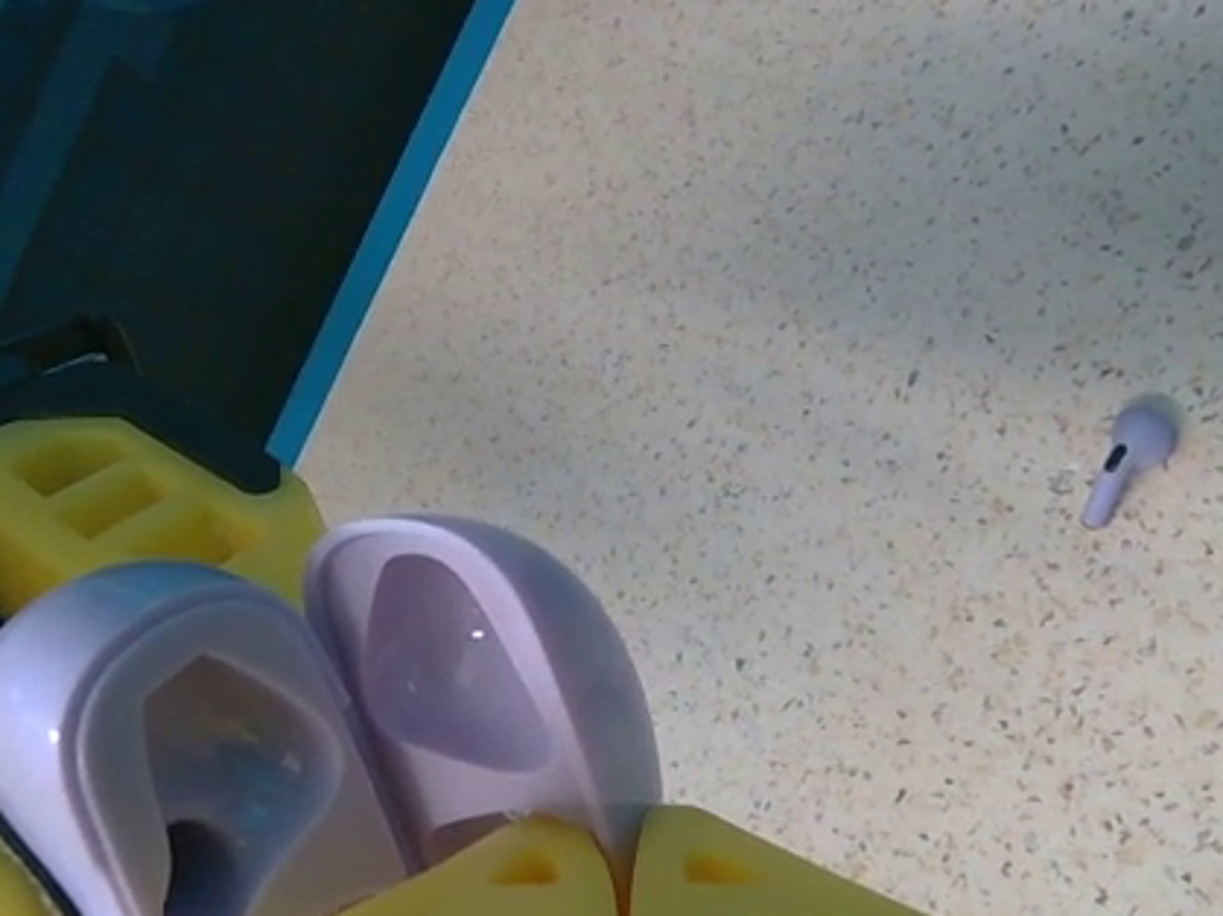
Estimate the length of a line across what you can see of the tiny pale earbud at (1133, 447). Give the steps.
True size ≈ 3.3 cm
Opposite edges: (1086, 498), (1171, 406)
Apparent size = √((1171 - 1086)² + (498 - 406)²) = 125 px
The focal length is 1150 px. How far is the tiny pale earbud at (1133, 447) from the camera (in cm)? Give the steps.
Distance from the camera = focal length · true size / apparent size = 1150 · 3.3 / 125 = 30.4 cm
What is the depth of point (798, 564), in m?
0.36
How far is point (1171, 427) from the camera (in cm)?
28.4
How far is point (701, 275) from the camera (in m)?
0.45
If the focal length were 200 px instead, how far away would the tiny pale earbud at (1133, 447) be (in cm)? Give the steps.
Distance from the camera = focal length · true size / apparent size = 200 · 3.3 / 125 = 5.3 cm
